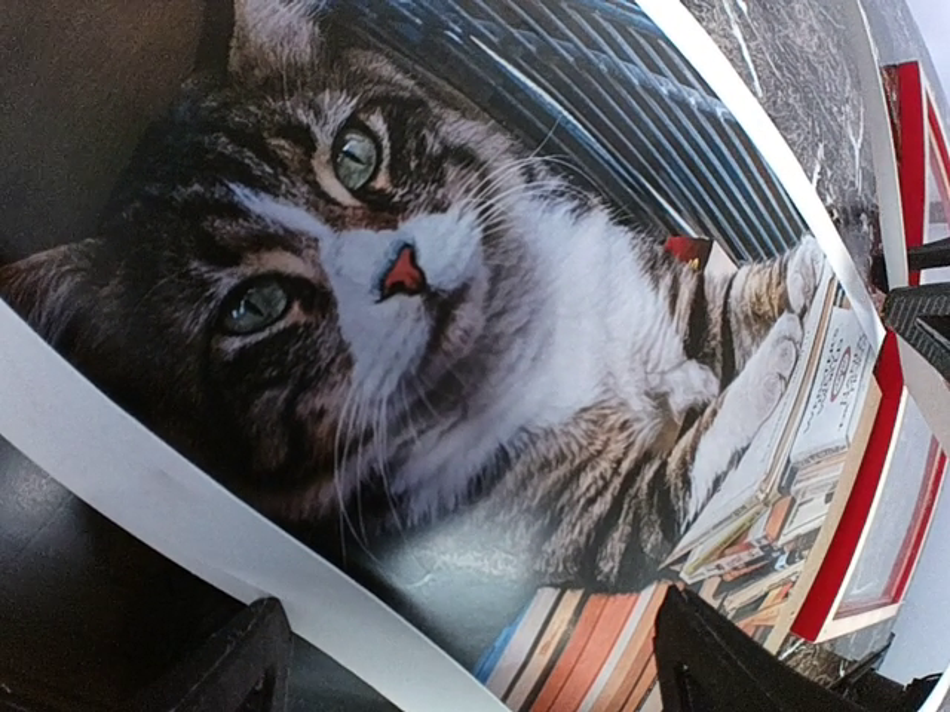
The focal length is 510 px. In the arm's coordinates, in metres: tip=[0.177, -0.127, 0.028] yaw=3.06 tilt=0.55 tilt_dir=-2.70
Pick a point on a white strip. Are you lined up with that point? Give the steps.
White strip: pixel (57, 419)
Where the gripper would land: (431, 579)
Gap right in the image ≈ -0.072 m
Gap up in the image ≈ 0.047 m
Image right, in the arm's axes = (cos(yaw), sin(yaw)) = (cos(3.06), sin(3.06)) = (-0.997, 0.082)
Image up, in the arm's axes = (-sin(yaw), cos(yaw)) = (-0.082, -0.997)
Move = gap right * image right + gap up * image up = -0.072 * (-0.997, 0.082) + 0.047 * (-0.082, -0.997) = (0.068, -0.053) m
Goal = tip + move = (0.177, -0.127) + (0.068, -0.053) = (0.245, -0.180) m
Length of the move = sqrt(0.068^2 + (-0.053)^2) = 0.086 m
Lined up (within 0.02 m)? 0.086 >= 0.02, so no
